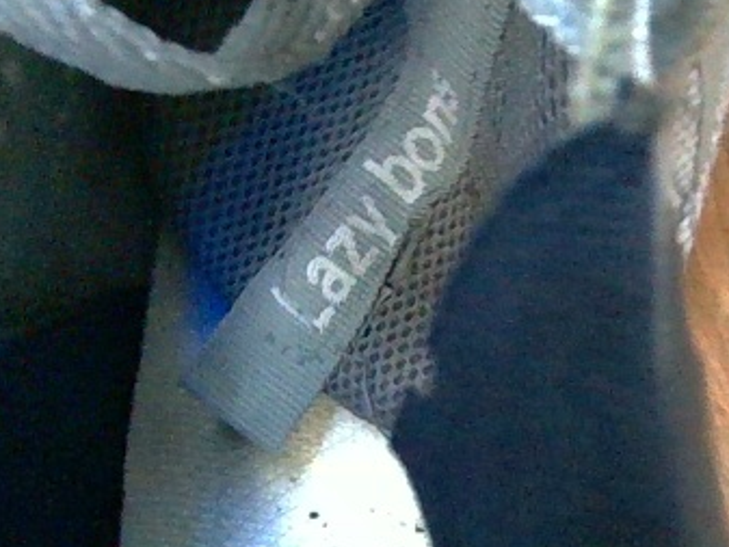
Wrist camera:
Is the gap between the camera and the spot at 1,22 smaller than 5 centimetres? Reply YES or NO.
NO

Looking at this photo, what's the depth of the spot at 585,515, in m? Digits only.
0.064

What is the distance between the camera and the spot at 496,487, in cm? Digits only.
6.9

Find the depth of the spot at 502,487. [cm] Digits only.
6.8

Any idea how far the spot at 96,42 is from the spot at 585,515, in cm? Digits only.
5.1

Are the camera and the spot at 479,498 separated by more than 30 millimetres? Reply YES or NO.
YES

